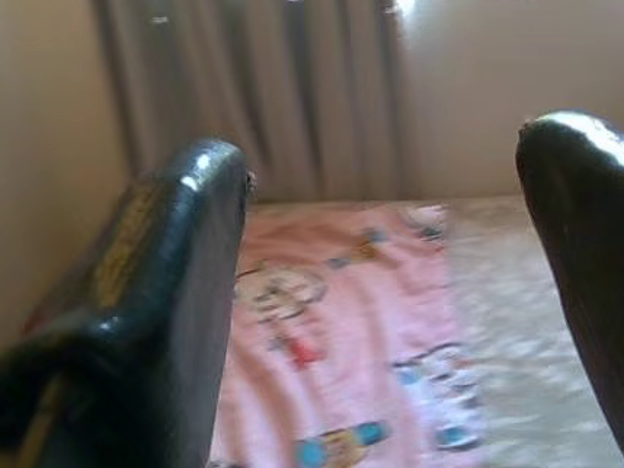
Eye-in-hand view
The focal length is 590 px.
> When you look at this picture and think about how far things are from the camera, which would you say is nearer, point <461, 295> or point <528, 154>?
Point <528, 154>
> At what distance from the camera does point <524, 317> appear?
About 92.8 centimeters
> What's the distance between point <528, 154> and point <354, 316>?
About 86.5 centimeters
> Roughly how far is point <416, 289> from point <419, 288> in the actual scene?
About 0.7 centimeters
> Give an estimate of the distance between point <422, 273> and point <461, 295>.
About 8.4 centimeters
